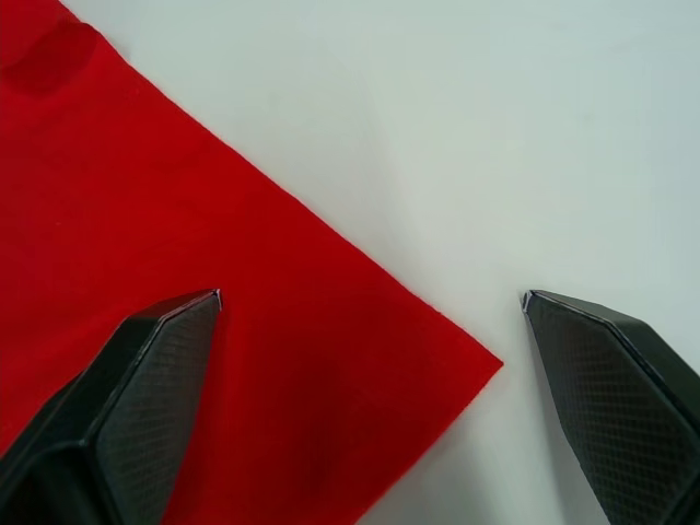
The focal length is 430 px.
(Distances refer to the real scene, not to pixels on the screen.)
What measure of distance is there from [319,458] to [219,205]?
0.231 ft

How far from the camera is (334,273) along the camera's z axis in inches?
4.26

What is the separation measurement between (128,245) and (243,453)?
6.3 cm

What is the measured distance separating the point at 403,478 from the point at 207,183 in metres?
0.091

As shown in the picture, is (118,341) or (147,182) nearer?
(118,341)

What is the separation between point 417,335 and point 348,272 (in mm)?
23

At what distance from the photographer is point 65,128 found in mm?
134

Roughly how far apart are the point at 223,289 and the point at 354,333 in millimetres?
35

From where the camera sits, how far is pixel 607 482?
0.071 meters

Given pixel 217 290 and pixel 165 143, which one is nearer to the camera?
pixel 217 290

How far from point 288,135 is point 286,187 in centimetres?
1.8

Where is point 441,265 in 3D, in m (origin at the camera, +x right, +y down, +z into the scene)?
(0.022, 0.001, 0.108)

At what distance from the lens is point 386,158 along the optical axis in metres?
0.121

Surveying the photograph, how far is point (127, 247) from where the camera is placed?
0.114 meters

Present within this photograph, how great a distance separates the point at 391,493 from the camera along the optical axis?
0.088 meters

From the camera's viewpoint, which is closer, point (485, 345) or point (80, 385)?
point (80, 385)

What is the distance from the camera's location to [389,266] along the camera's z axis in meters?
0.109

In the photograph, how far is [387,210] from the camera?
0.115 metres

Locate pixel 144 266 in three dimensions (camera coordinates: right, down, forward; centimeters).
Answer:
(-5.4, 0.2, 11.2)

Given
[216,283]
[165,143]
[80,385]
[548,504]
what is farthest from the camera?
[165,143]

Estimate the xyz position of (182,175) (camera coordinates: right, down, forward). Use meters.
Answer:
(-0.049, -0.024, 0.125)

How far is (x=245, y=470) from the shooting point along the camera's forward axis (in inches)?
3.47

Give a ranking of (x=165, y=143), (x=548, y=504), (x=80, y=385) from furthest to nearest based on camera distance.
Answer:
(x=165, y=143), (x=548, y=504), (x=80, y=385)
